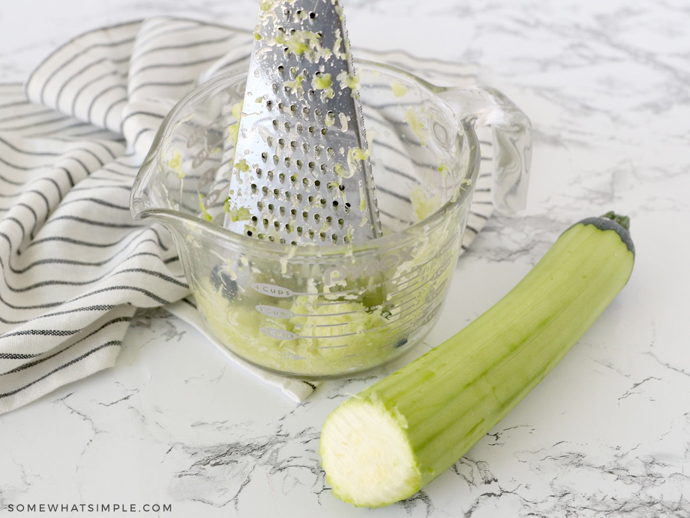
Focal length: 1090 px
Prompt: Does the width of the measuring cup handle at pixel (x=502, y=138) exceed 0.061 metres? Yes or no?
Response: no

Prompt: Does the width of the pyrex measuring cup at pixel (x=332, y=279) exceed 0.3 metres? Yes or no?
Response: no

Prompt: Does the width of the zucchini at pixel (x=474, y=370) exceed 0.03 metres? Yes or no?
Response: yes

Prompt: Does the width of the cut end of zucchini at pixel (x=368, y=454) exceed 0.1 metres? Yes or no?
Response: no

Prompt: If I'm looking through this camera, how far away is the cut end of zucchini at pixel (x=368, y=454)? I need it in meters. No need to be exact.
Response: roughly 0.50 metres

